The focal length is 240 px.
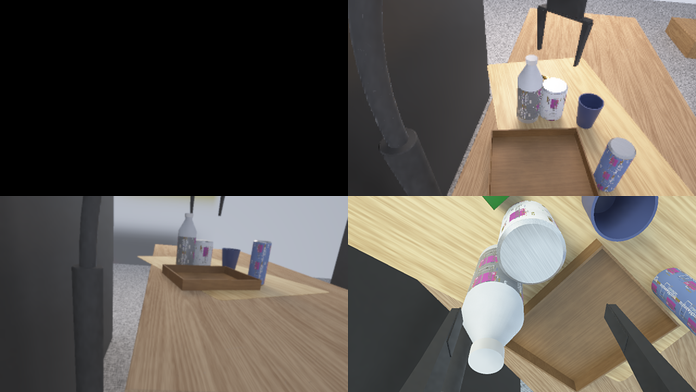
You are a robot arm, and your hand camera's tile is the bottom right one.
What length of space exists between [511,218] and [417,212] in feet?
0.504

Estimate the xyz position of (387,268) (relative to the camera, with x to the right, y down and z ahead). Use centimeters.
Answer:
(-45.2, -8.5, 79.6)

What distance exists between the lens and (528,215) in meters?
0.242

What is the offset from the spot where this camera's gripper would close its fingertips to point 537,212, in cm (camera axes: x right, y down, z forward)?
(0.9, -10.4, 8.6)

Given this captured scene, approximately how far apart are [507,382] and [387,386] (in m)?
0.585

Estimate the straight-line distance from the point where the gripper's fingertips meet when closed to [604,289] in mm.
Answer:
255

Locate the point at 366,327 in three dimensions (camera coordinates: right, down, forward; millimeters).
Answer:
(-407, 88, 620)

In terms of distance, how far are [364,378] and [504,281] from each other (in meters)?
0.500

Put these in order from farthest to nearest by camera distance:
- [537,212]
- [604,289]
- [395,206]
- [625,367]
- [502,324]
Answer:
[625,367]
[604,289]
[395,206]
[537,212]
[502,324]

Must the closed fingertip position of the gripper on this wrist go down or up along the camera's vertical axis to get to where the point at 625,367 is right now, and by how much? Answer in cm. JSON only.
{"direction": "down", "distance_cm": 14.1}

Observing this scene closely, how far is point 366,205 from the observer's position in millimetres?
322

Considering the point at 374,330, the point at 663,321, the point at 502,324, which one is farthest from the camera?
the point at 374,330

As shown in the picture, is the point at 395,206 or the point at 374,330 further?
the point at 374,330

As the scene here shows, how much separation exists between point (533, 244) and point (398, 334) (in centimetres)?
61.3

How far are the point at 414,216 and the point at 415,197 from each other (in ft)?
0.088

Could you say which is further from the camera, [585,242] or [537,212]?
[585,242]

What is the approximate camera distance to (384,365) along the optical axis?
0.609 m

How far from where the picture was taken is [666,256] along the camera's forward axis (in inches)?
14.54

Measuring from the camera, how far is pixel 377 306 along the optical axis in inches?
26.90

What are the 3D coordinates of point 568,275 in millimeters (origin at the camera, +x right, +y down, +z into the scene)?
(69, -28, 352)

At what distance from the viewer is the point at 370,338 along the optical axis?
2.005 feet

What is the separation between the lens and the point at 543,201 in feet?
1.065

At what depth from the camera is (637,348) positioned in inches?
5.11

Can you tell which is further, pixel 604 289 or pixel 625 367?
pixel 625 367

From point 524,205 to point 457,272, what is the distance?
0.155 m

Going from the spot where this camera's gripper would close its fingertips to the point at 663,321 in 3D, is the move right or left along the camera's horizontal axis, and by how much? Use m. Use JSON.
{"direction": "right", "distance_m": 0.249}

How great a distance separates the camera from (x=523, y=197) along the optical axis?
1.054 feet
